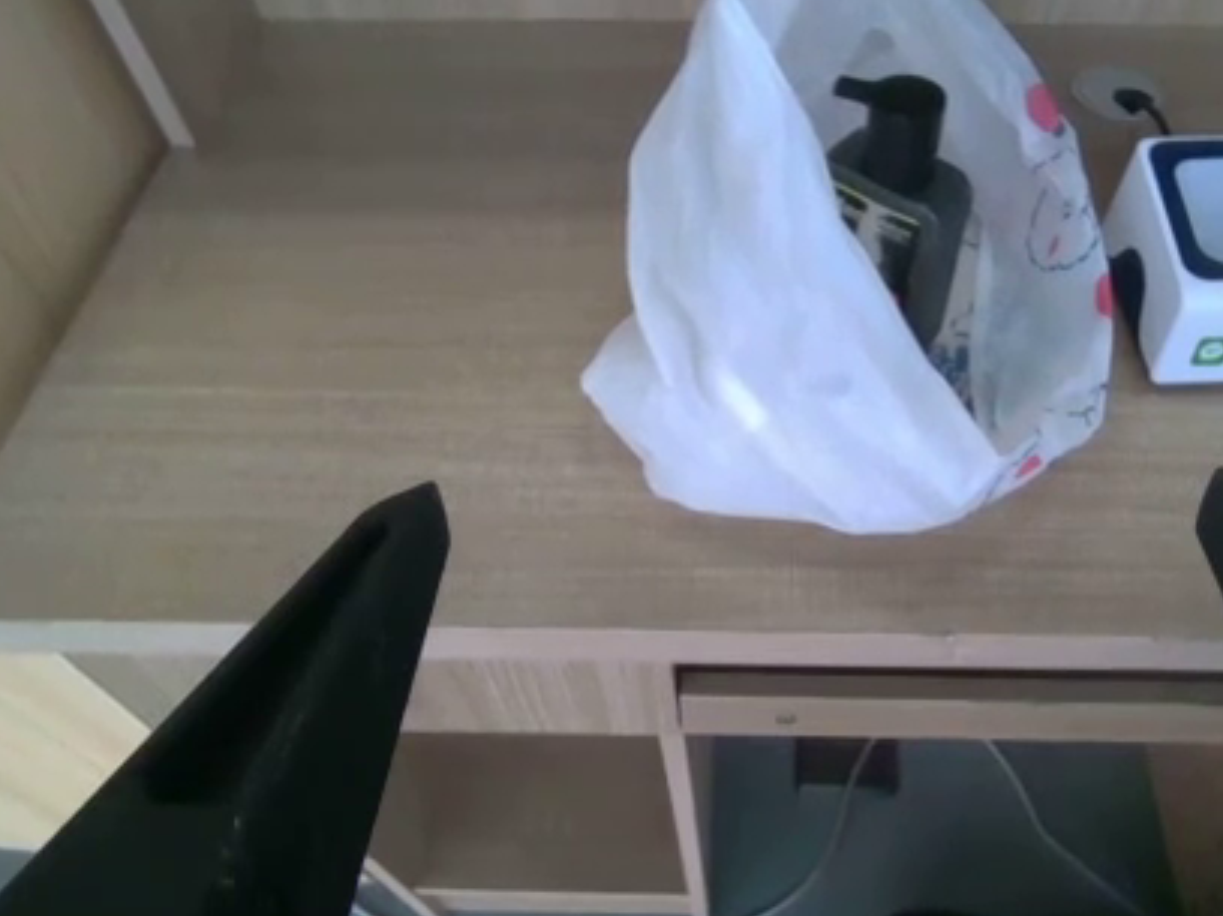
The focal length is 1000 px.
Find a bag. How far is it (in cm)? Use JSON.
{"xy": [776, 400], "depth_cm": 39.6}
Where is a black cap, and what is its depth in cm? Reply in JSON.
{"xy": [902, 100], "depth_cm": 39.8}
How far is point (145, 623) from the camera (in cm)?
41.6
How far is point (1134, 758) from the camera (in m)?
1.130
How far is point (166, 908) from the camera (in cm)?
7.3
